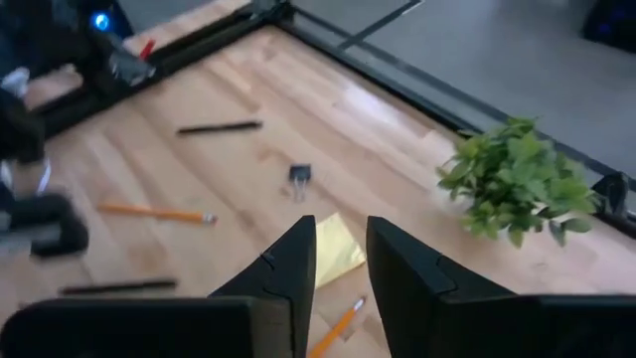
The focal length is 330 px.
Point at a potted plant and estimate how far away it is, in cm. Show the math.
Location: (517, 184)
Endpoints: (463, 224), (568, 159)
Apparent size = √((568 − 463)² + (224 − 159)²) = 123 px
True size ≈ 12.4 cm
Distance from the camera = focal length × true size / apparent size = 330 × 12.4 / 123 = 33.3 cm
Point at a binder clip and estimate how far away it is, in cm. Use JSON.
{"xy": [299, 176], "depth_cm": 48.4}
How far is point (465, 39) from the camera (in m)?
2.150
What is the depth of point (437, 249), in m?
0.422
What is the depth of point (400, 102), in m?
0.581
